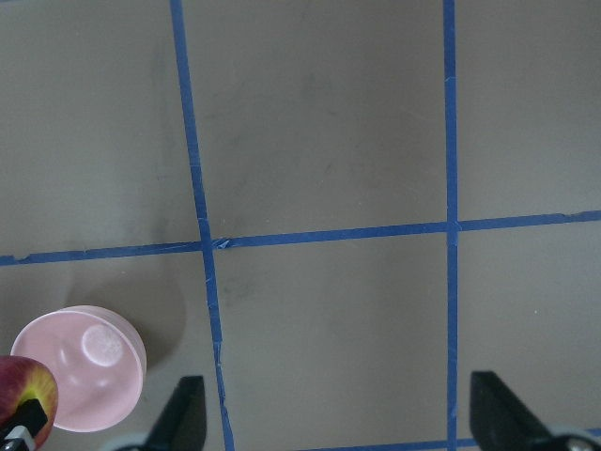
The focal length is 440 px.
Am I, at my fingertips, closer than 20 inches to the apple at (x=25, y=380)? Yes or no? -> yes
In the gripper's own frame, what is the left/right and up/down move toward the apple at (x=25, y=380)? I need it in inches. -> In the tool frame, pointing the fingers straight at the apple at (x=25, y=380) calls for a shift of 8.4 inches to the left and 2.7 inches down.
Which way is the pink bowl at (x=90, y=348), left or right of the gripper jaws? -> From what I can see, left.
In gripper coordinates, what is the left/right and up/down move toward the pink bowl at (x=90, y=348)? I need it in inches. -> Shift 9.0 inches to the left and 3.7 inches down.
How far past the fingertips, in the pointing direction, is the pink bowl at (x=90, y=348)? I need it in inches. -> 10.6 inches from the fingertips.
